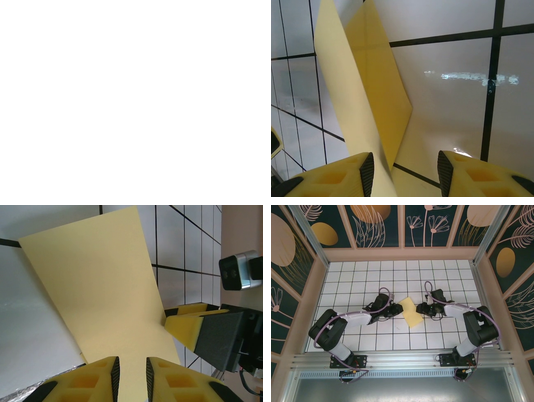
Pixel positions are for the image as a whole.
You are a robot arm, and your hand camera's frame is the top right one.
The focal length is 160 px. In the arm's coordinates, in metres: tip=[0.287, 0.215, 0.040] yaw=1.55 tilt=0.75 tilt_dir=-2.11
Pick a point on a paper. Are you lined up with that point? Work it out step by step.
Paper: pixel (378, 94)
Going straight down, the gripper lands at: (430, 144)
Error right in the picture ≈ -0.047 m
Error up in the picture ≈ 0.034 m
Picture right, in the arm's axes = (cos(yaw), sin(yaw)) = (cos(1.55), sin(1.55)) = (0.021, 1.000)
Picture up, in the arm's axes = (-sin(yaw), cos(yaw)) = (-1.000, 0.021)
Move = error right · picture right + error up · picture up = -0.047 · (0.021, 1.000) + 0.034 · (-1.000, 0.021) = (-0.035, -0.046) m
Goal = tip + move = (0.287, 0.215) + (-0.035, -0.046) = (0.252, 0.169) m
Distance to move = √((-0.035)² + (-0.046)²) = 0.058 m
Lined up (within 0.02 m)? 0.058 ≥ 0.02, so no
